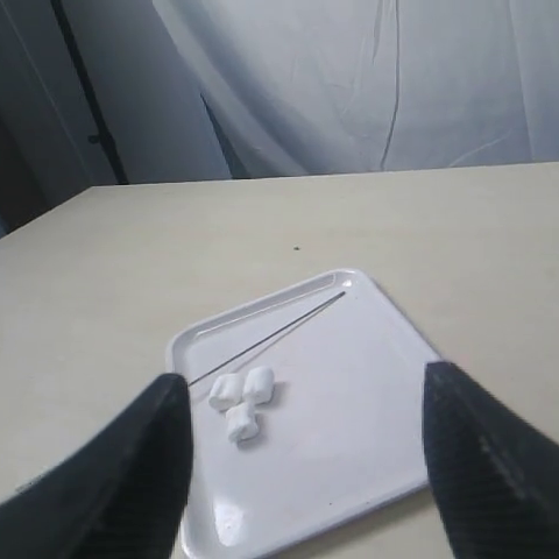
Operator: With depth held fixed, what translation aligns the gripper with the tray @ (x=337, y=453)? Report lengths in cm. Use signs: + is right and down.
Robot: 2.4, 17.2
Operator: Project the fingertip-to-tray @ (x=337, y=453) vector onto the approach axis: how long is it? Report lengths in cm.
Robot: 19.8
